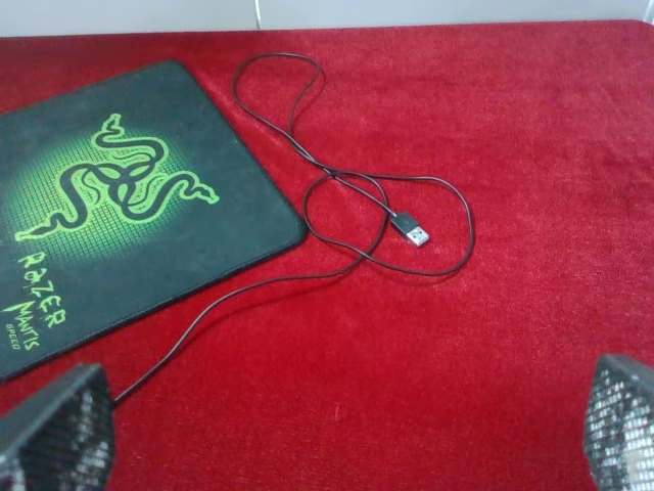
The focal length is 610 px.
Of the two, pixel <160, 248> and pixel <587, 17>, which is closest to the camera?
Going with pixel <160, 248>.
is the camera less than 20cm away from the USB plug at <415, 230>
Nope
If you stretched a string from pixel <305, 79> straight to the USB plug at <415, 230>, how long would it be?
Roughly 21.9cm.
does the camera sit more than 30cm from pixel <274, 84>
Yep
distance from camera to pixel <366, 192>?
Its depth is about 49.1cm.
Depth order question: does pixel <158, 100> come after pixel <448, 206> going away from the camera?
Yep
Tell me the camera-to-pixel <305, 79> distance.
59.4cm, roughly.
